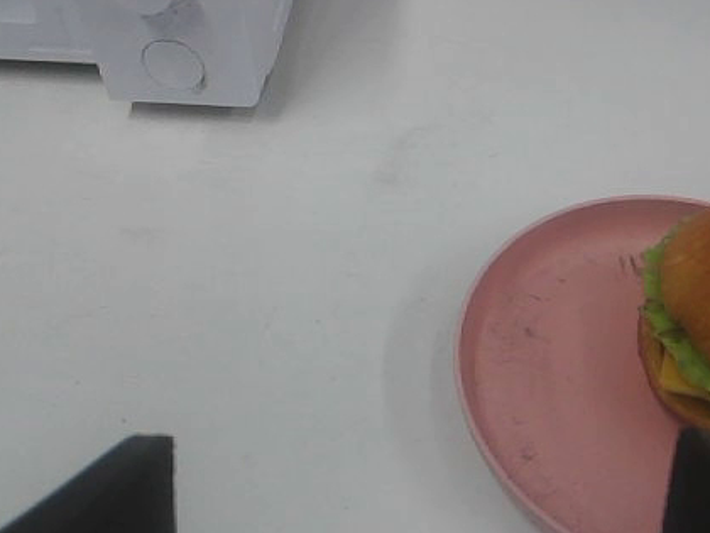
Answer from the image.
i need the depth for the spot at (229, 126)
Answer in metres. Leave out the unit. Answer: 0.544
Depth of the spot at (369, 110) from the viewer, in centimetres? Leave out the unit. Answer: 54.7
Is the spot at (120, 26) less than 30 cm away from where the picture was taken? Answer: No
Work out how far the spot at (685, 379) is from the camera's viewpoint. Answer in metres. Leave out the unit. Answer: 0.353
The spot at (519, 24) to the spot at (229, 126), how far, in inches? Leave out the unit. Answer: 8.8
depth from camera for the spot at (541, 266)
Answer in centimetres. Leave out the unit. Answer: 43.9
